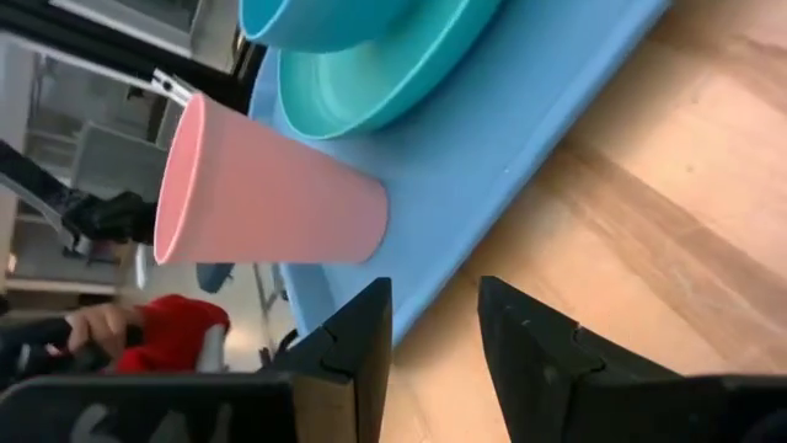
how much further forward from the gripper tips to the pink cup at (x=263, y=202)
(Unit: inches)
2.9

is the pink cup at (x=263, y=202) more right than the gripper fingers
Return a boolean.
False

